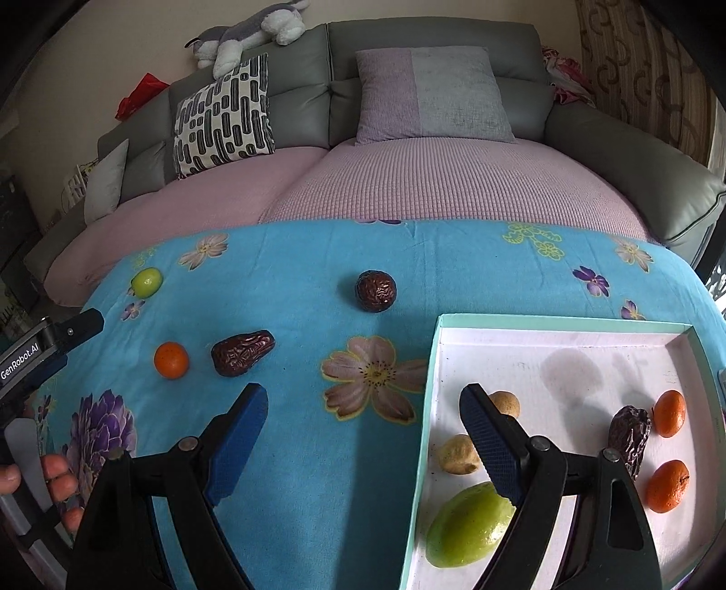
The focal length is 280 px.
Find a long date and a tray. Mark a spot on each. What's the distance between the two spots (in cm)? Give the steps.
Long date: at (242, 354), depth: about 20.2 cm
Tray: at (563, 323), depth: about 16.6 cm
Gap across the image: about 24.4 cm
Depth gap = 20.2 - 16.6 = 3.6 cm
Total distance = sqrt(gap across the image^2 + depth gap^2) = sqrt(24.4^2 + 3.6^2) = 24.7 cm
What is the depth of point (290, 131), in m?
0.74
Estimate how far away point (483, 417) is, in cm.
8.9
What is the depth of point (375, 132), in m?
0.58
